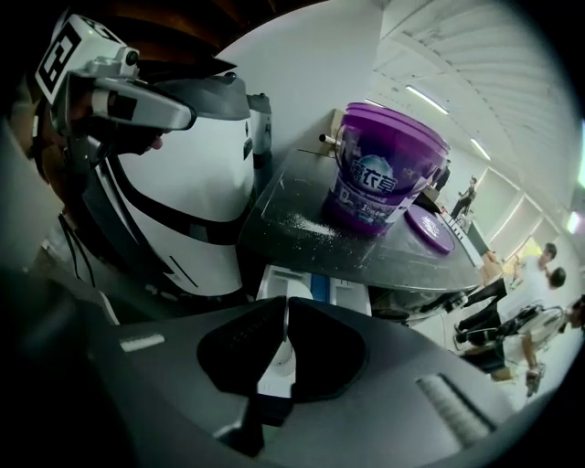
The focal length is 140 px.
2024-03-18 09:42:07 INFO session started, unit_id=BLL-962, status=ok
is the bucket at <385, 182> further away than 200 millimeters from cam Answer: Nope.
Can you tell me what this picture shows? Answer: A fisheye view past a dark gripper shows a purple tub on a dark surface with white powder spilled beside it, a white machine on the left and people in a bright room on the right.
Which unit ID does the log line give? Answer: The log line gives the unit ID BLL-962.
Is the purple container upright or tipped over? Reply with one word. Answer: Upright
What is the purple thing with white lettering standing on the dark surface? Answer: A plastic bucket
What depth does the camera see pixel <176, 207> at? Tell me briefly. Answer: 292 millimeters, roughly.
